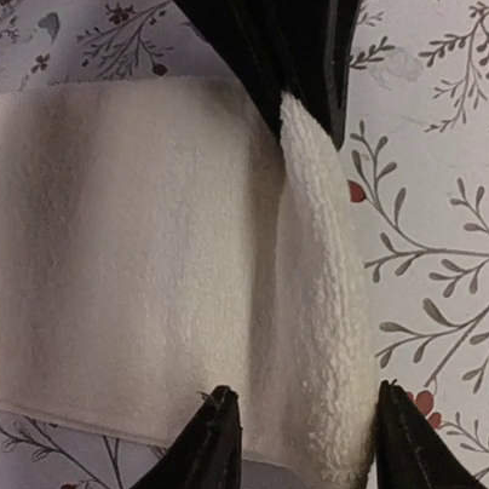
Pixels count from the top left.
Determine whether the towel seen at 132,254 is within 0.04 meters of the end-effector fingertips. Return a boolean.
False
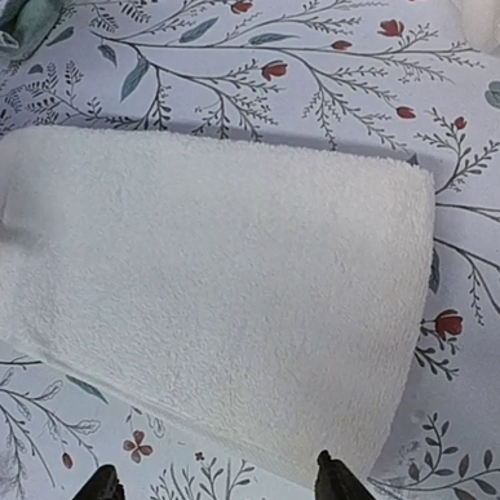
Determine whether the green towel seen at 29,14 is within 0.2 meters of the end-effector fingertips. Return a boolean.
False
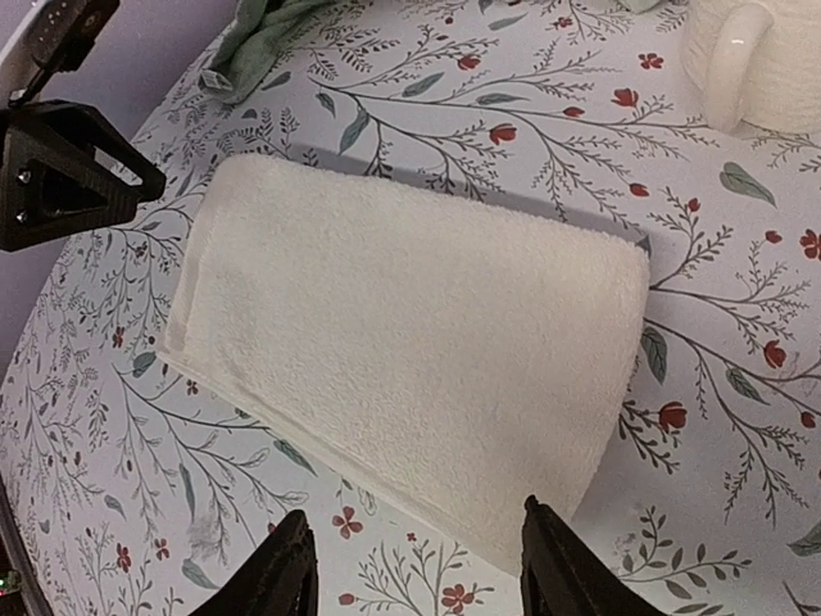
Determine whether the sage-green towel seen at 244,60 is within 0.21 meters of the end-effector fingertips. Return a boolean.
False
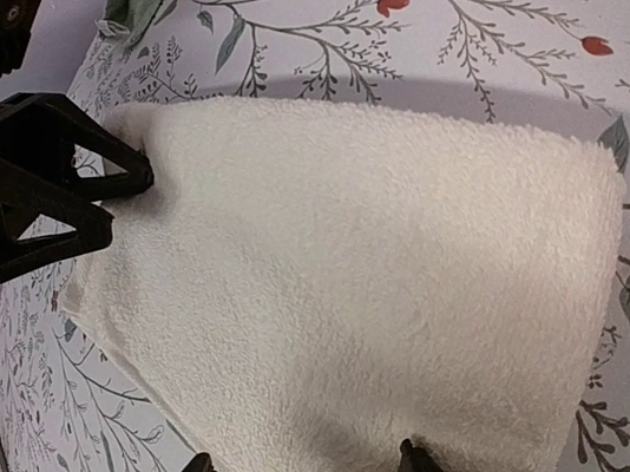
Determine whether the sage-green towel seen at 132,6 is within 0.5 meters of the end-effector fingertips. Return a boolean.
True
